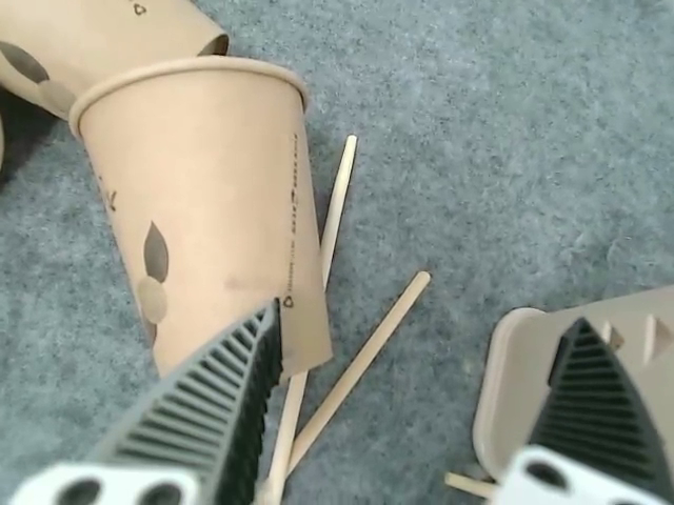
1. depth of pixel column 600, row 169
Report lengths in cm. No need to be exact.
24 cm.
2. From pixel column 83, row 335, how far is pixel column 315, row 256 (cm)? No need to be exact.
9 cm.
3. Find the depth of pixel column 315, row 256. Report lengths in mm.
147 mm.
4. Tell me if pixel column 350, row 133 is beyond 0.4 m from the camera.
No.
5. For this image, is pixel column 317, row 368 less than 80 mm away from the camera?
No.
